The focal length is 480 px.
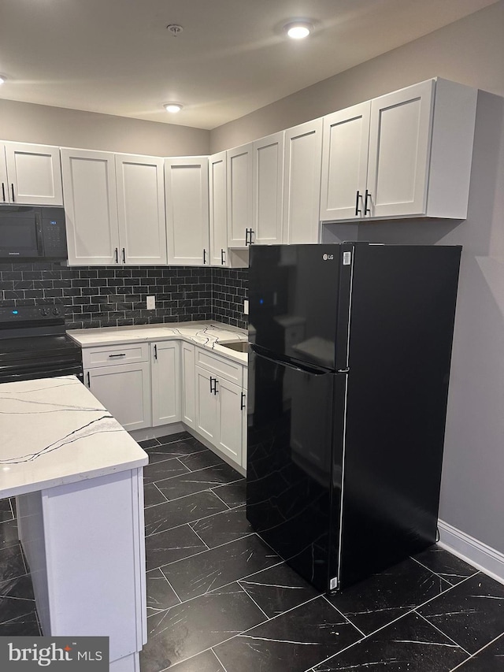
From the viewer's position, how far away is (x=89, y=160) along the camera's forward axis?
3.61 metres

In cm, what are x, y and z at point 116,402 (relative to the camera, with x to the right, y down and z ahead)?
(-105, 52, 375)

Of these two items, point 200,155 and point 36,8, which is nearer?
point 36,8

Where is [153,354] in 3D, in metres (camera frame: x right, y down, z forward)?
(-0.79, 0.14, 3.84)

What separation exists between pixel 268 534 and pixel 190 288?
8.34 feet

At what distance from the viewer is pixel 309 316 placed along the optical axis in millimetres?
2195

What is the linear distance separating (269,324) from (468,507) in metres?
1.41

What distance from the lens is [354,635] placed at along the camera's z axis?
79.2 inches

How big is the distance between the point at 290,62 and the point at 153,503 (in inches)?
110

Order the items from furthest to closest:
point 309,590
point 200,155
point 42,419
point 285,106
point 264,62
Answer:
point 200,155 > point 285,106 > point 264,62 > point 309,590 > point 42,419

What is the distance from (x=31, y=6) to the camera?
2.13 metres

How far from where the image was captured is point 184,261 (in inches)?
159

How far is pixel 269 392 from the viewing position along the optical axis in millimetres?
2500

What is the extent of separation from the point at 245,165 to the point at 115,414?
212 centimetres

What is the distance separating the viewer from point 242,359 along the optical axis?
10.2 ft

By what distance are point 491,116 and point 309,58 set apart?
3.58ft

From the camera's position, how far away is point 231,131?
4.11 metres

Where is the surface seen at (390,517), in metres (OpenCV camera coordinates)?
(0.69, 0.90, 2.40)

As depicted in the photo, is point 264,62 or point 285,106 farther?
point 285,106

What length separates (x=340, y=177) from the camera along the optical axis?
8.40 feet

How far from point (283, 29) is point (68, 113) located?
2.13 meters

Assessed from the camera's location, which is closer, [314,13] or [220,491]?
[314,13]

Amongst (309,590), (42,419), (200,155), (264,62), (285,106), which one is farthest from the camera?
(200,155)
